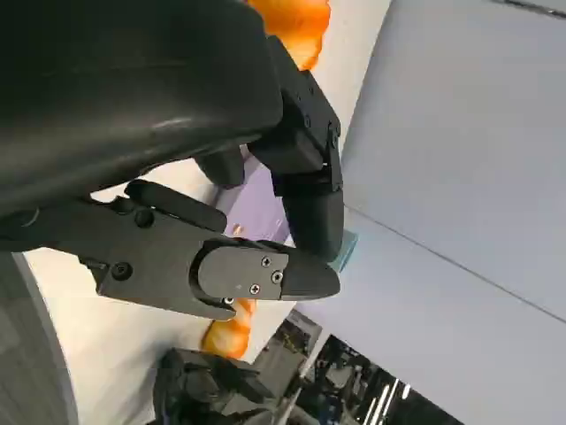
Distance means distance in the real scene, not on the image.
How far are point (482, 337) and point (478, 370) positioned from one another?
0.271ft

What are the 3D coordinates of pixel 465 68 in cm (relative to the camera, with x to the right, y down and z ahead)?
(25.0, -20.5, 48.5)

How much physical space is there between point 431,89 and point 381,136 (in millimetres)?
113

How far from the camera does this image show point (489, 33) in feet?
1.488

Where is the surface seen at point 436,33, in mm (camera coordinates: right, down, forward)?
(211, -257, 489)

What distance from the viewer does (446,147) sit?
55.2 centimetres

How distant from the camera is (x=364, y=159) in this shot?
25.56 inches

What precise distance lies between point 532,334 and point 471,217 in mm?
240

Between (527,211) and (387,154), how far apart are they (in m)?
0.232

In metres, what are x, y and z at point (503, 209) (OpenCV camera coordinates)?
(0.340, -0.007, 0.544)

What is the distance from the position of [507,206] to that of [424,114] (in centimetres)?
19.4

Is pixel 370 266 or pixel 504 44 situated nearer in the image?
pixel 504 44

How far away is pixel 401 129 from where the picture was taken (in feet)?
1.910

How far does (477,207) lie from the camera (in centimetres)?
56.5

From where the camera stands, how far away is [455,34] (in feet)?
1.564

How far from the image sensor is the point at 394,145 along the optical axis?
0.602m

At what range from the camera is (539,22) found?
1.384 ft

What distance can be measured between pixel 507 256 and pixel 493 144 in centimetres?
19.4

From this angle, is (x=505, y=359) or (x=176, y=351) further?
(x=505, y=359)

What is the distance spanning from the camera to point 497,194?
538mm

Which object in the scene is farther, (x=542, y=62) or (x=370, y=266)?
(x=370, y=266)
